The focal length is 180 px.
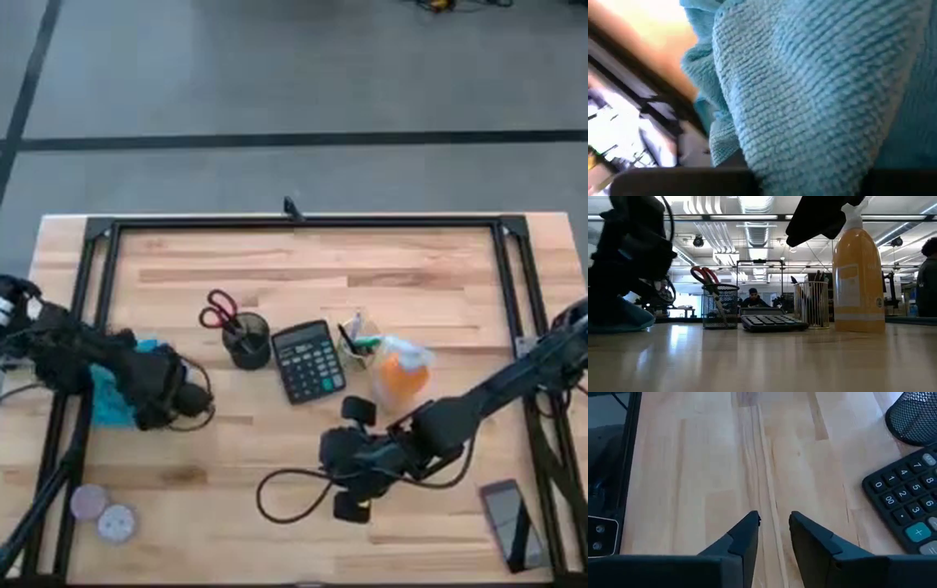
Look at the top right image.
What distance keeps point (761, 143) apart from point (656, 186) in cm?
3.3

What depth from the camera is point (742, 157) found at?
63 mm

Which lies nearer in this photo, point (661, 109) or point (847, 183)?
point (847, 183)

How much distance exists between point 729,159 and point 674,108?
144 mm

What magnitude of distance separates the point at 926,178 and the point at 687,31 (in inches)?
5.75

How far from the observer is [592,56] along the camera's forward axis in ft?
0.662

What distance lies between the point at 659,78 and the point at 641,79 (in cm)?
2.0

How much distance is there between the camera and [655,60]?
0.168 metres

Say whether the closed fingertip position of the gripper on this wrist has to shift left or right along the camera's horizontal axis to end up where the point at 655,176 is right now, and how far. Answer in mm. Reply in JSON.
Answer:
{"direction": "left", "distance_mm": 32}

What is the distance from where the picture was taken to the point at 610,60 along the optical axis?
0.189m

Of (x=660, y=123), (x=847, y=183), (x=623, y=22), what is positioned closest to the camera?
(x=847, y=183)

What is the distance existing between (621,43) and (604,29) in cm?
2.5

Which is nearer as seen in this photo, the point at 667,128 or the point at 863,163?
the point at 863,163

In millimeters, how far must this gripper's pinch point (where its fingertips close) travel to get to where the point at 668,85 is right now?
133

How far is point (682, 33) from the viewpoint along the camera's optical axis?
0.134m

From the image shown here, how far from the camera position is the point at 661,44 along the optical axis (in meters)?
0.152

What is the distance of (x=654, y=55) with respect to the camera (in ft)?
0.542

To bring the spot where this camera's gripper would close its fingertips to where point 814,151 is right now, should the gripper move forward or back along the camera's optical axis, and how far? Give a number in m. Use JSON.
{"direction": "back", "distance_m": 0.055}

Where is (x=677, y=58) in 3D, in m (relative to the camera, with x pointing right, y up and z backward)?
(-0.075, 0.036, -0.151)

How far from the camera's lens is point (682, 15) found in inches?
4.91

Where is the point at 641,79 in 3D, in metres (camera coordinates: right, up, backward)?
(-0.128, 0.021, -0.183)

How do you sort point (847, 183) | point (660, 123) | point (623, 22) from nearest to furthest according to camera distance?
point (847, 183), point (623, 22), point (660, 123)

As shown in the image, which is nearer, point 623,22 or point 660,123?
point 623,22

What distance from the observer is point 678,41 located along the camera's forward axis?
0.458ft

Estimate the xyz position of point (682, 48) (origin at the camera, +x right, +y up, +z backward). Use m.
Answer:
(-0.066, 0.042, -0.142)

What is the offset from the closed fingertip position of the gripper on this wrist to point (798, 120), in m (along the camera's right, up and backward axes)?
(0.001, 0.012, 0.052)

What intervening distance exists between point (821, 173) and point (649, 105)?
0.681 ft
